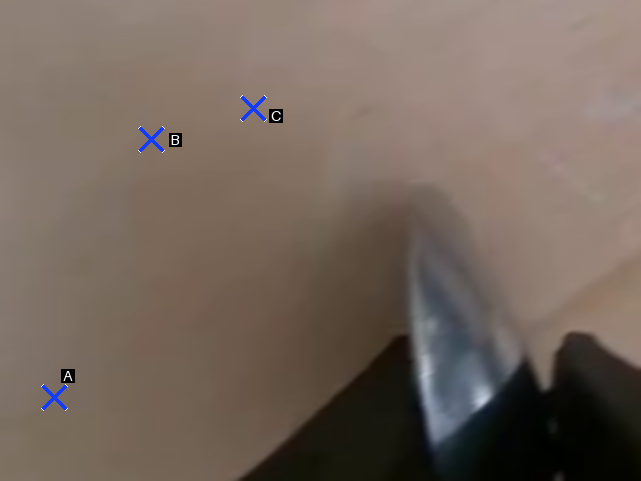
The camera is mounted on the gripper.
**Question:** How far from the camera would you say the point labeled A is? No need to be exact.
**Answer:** 4 inches

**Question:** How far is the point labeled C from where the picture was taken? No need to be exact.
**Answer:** 4 inches

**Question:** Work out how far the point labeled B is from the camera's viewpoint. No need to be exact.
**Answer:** 4 inches

